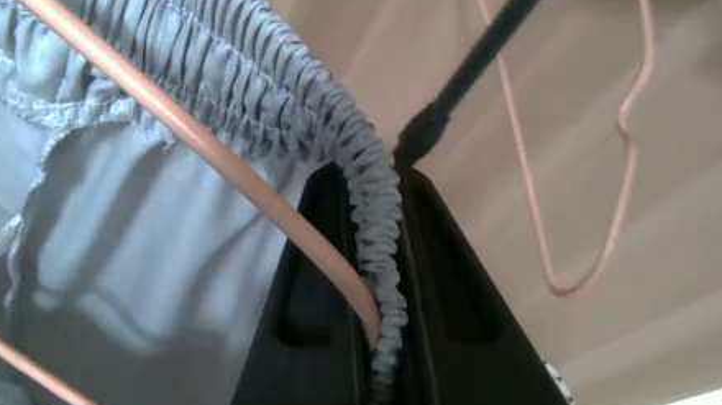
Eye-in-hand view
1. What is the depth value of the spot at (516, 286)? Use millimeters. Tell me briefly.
Approximately 991 mm.
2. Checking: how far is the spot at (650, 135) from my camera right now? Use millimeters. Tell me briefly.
The camera is 693 mm from the spot at (650, 135).
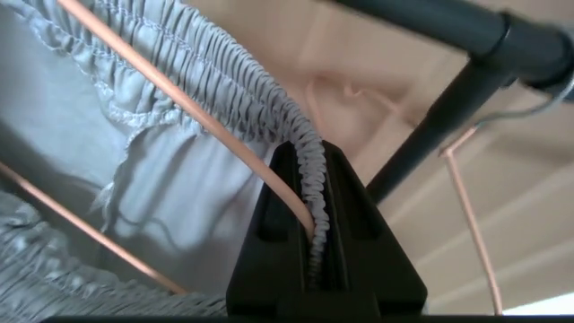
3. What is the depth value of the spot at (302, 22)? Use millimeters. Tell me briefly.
Approximately 307 mm.
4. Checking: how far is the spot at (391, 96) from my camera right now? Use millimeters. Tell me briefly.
The camera is 383 mm from the spot at (391, 96).
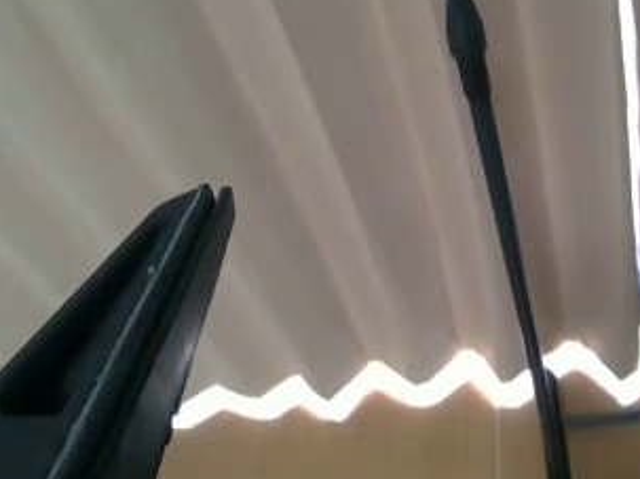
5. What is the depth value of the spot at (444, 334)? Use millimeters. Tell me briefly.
Approximately 1202 mm.
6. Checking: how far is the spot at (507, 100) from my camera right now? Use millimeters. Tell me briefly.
The camera is 854 mm from the spot at (507, 100).
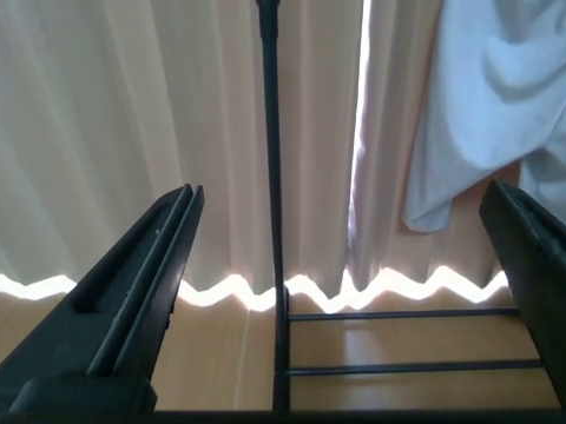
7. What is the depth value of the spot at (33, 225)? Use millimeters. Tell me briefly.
Approximately 1025 mm.
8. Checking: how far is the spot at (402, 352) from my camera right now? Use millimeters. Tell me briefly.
The camera is 941 mm from the spot at (402, 352).
